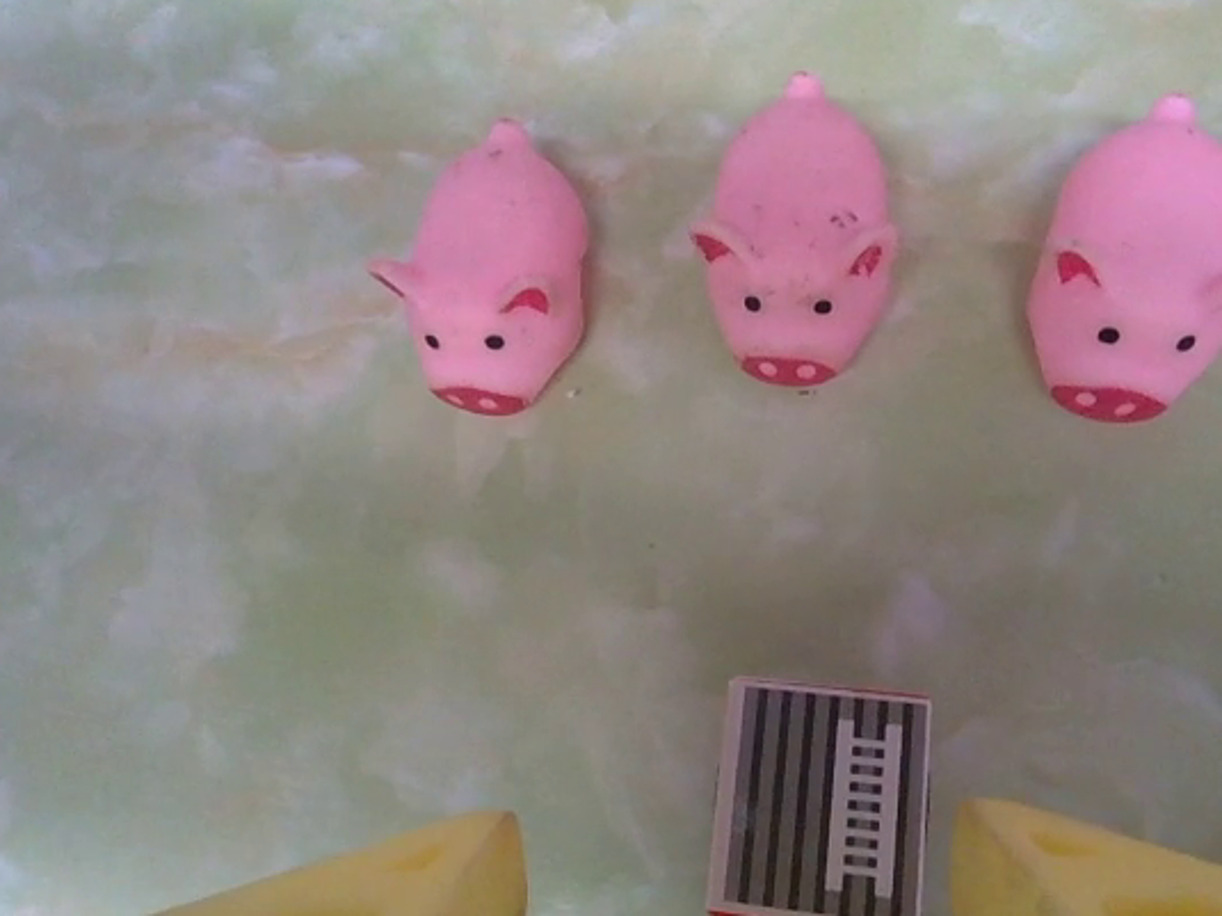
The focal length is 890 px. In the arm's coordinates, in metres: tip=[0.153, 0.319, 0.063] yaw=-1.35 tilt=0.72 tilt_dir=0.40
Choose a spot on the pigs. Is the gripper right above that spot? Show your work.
Pigs: at (796, 234)
Where the gripper would land: (759, 835)
Error right in the image ≈ 0.008 m
Error up in the image ≈ 0.089 m
Image right, in the arm's axes = (cos(yaw), sin(yaw)) = (cos(-1.35), sin(-1.35)) = (0.219, -0.976)
Image up, in the arm's axes = (-sin(yaw), cos(yaw)) = (0.976, 0.219)
Move = error right × image right + error up × image up = 0.008 × (0.219, -0.976) + 0.089 × (0.976, 0.219) = (0.089, 0.012) m
New position = tip + move = (0.153, 0.319) + (0.089, 0.012) = (0.242, 0.331) m
Distance to move = √(0.089² + 0.012²) = 0.090 m
Lined up (within 0.02 m)? 0.090 ≥ 0.02, so no
